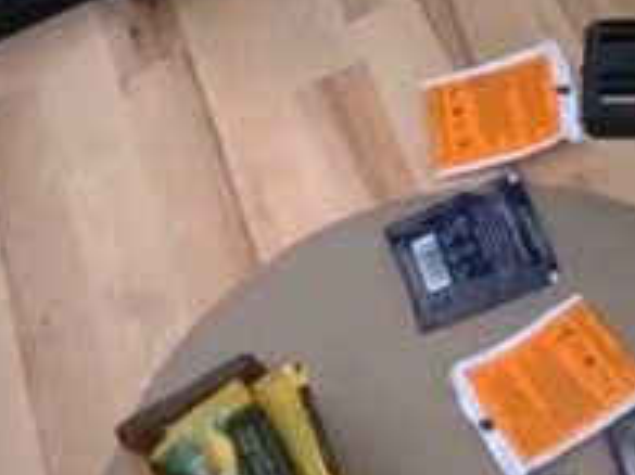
How far into the scene is the surface at (x=551, y=297), counting from the camera? [cm] Roughly is fine. Return JSON.
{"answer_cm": 51}
What's the camera depth reading for the surface at (x=558, y=255)? [cm] Roughly is fine. Return JSON.
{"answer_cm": 52}
how far the surface at (x=89, y=40) from the surface at (x=27, y=424)
[cm] Roughly is fine. Return JSON.
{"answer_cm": 25}
Which is the far one, the surface at (x=27, y=424) or the surface at (x=89, y=40)? Return JSON.
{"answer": "surface at (x=89, y=40)"}
The surface at (x=555, y=444) nearer to the lens than the surface at (x=144, y=187)? Return JSON.
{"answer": true}
Is the surface at (x=444, y=369) less than 30 cm from the camera? Return JSON.
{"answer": false}
How much distance lies between the surface at (x=551, y=297) and the surface at (x=144, y=187), point to point? [cm] Roughly is fine. Return JSON.
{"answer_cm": 25}
